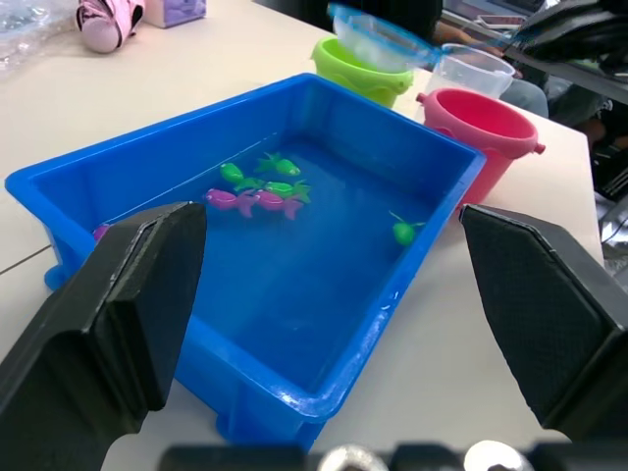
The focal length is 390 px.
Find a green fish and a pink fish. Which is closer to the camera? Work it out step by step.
Green fish: at (278, 164), depth ~ 36.7 cm
Pink fish: at (219, 198), depth ~ 29.8 cm
Depths: 29.8 < 36.7
Closer: pink fish
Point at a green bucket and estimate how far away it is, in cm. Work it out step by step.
Pixel: (339, 66)
Edge pixels: (314, 51), (405, 92)
Span in pixels = sqrt((405 - 314)**2 + (92 - 51)**2) = 100 px
Physical span ~ 10.6 cm
Depth = focal length * physical span / span in pixels = 390 * 10.6 / 100 = 41.3 cm
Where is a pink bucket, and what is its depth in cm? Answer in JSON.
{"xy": [461, 125], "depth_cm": 34.3}
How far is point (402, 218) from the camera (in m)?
0.351
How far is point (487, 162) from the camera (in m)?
0.355
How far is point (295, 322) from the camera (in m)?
0.245
